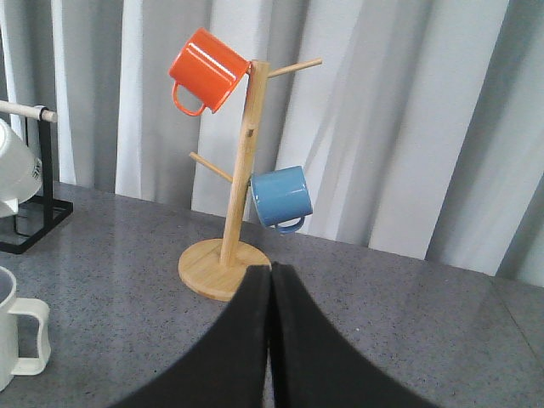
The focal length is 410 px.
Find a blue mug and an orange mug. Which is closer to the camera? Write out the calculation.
Blue mug: at (280, 195), depth ≈ 51.0 cm
Orange mug: at (206, 67), depth ≈ 45.1 cm
Compare the depths: 45.1 < 51.0
Closer: orange mug
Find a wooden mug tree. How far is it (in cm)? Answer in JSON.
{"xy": [212, 267], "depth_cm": 56.2}
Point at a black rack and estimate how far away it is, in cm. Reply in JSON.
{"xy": [53, 210], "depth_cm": 63.3}
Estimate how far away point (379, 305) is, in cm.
57.0
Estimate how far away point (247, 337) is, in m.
0.077
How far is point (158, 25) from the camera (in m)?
0.615
